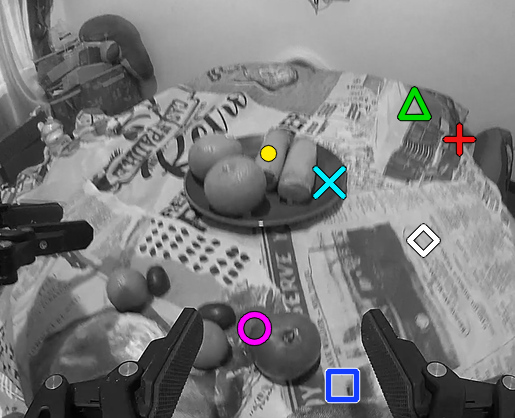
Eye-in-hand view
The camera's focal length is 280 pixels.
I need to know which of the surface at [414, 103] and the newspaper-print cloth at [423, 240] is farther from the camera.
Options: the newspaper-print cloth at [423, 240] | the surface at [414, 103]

the surface at [414, 103]

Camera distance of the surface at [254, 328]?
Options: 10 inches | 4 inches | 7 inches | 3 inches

7 inches

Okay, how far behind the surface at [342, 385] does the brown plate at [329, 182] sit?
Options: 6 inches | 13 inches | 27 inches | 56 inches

6 inches

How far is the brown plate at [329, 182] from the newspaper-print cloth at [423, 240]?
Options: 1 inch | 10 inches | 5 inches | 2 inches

5 inches

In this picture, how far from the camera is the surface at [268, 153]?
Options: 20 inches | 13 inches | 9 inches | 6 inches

13 inches

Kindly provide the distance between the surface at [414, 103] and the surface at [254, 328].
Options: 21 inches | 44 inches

21 inches

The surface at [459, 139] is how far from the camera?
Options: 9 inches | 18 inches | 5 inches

18 inches

